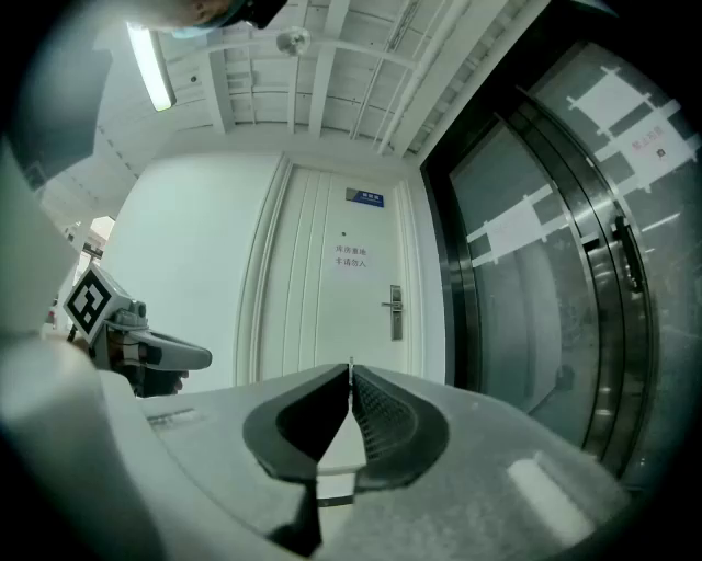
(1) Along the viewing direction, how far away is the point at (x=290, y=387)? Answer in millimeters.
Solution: 71 mm.
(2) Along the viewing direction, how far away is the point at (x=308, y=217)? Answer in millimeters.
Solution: 974 mm.
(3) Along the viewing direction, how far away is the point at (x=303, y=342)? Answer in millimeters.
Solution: 805 mm.
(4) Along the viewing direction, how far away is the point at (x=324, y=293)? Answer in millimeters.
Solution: 891 mm.
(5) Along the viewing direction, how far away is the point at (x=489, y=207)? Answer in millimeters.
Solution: 802 mm.
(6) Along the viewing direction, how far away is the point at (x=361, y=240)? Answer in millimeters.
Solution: 1018 mm.
